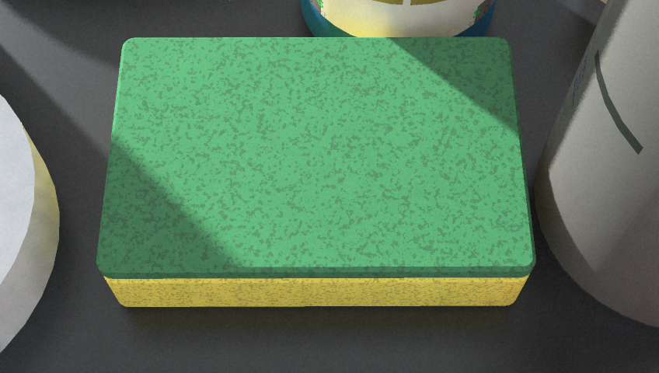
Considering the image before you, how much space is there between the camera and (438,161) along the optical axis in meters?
0.23

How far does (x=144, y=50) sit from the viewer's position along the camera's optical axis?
245 mm

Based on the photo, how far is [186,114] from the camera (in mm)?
236

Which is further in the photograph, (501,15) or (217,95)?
(501,15)

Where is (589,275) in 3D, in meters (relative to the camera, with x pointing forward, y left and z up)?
(0.231, -0.067, -0.023)

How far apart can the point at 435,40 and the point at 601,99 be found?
67 millimetres

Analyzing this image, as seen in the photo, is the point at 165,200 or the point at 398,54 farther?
the point at 398,54

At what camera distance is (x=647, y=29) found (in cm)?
16.5

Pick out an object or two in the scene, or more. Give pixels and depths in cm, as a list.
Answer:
- sponge (316, 173): 22.8 cm

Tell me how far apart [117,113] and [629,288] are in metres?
0.14

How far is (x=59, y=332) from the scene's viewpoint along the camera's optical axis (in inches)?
9.35

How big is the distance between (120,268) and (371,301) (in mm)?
65

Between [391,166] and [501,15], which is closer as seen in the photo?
[391,166]

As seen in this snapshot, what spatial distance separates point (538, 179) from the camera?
0.806 feet

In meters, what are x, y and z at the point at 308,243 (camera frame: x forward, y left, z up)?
(0.219, 0.005, -0.014)

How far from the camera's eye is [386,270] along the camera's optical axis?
217mm

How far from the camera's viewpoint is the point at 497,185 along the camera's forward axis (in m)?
0.23

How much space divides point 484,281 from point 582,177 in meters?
0.04
